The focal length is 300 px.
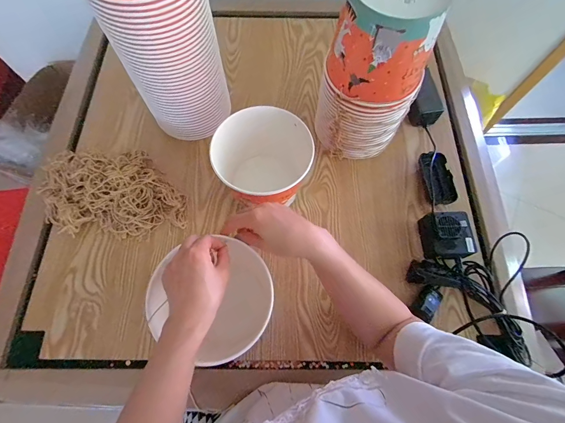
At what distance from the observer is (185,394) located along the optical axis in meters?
0.325

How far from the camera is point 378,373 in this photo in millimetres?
367

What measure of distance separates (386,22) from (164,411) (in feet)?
1.661

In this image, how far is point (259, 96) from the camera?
0.672 meters

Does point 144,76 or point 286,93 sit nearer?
point 144,76

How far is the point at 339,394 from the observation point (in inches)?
13.17

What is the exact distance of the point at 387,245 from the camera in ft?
1.793

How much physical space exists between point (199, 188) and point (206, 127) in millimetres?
123

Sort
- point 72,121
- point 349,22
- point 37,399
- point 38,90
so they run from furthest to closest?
1. point 38,90
2. point 72,121
3. point 37,399
4. point 349,22

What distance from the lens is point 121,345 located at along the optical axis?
48.4 centimetres

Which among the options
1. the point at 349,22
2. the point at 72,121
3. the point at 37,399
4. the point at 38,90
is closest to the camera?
the point at 349,22

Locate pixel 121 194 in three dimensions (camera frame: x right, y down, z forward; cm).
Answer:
(-28.4, -3.0, 52.4)

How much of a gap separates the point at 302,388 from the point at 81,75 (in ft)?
2.613

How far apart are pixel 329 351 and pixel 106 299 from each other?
0.387 m

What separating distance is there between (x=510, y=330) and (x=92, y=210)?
2.431 ft

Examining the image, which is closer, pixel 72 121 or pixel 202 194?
pixel 202 194

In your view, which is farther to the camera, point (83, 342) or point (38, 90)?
point (38, 90)

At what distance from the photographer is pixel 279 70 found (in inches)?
27.49

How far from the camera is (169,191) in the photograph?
0.556m

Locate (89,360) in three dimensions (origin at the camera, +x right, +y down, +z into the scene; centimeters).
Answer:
(-30.7, 23.7, 47.3)

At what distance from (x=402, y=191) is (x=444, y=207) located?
8.1 centimetres

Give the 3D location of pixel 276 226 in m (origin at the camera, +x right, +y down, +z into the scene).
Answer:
(-0.008, 0.019, 0.385)

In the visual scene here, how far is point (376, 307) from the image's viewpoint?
41.4cm
